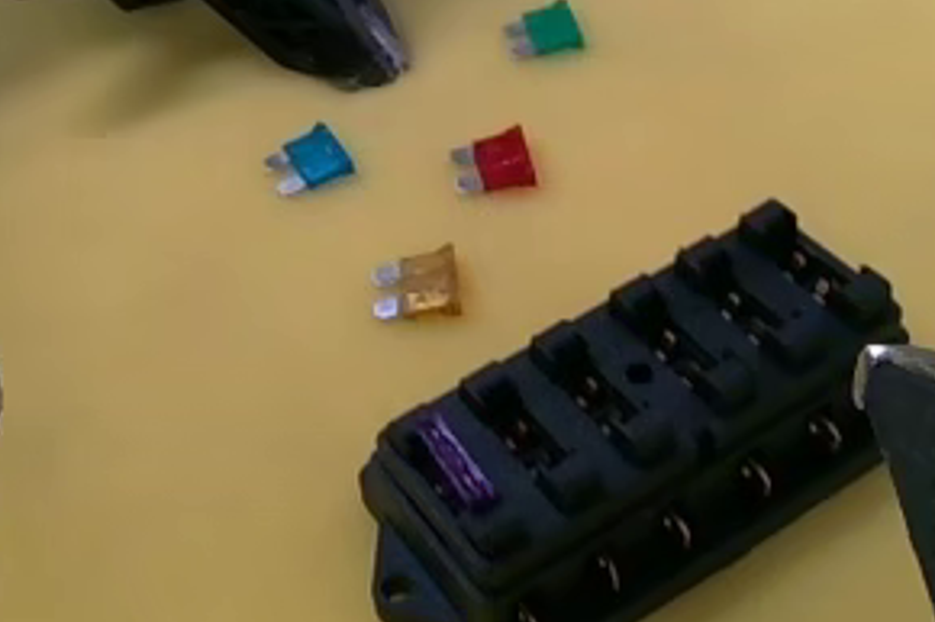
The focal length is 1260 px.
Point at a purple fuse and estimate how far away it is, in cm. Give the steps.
Location: (465, 478)
Edges: (427, 423), (482, 507)
Size in the image = √((482 - 427)² + (507 - 423)²) = 100 px
Physical size ≈ 1.7 cm
Distance from the camera = focal length · physical size / size in the image = 1260 · 1.7 / 100 = 21.4 cm
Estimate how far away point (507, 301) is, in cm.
26.2
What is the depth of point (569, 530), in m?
0.20
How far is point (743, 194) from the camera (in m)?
0.27
